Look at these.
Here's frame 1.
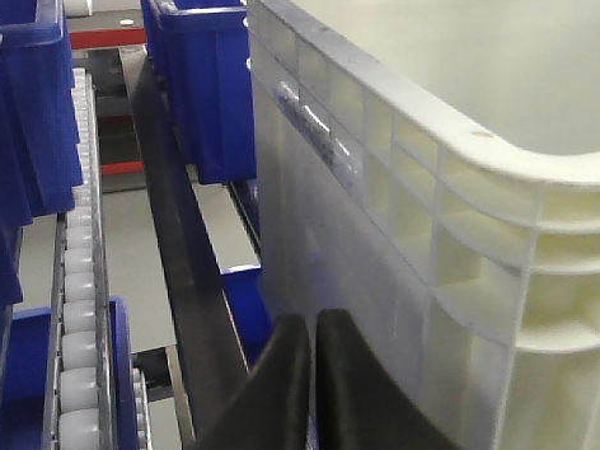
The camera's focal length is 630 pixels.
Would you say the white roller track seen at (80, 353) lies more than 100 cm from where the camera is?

no

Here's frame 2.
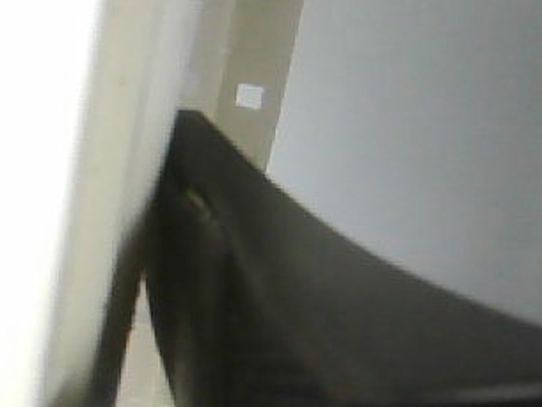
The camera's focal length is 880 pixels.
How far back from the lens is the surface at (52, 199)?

6.9 cm

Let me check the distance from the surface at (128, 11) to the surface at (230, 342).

3.2 cm

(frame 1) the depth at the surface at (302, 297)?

34.0 cm

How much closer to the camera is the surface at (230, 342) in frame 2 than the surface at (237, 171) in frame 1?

52.1 cm

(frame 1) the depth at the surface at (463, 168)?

15.4 cm

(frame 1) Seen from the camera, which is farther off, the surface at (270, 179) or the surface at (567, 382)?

the surface at (270, 179)

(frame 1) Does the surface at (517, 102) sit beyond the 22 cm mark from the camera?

yes

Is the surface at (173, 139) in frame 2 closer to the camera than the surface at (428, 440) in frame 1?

no

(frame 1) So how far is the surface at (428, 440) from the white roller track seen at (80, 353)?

38.4 cm

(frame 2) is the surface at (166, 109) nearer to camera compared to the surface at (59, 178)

no

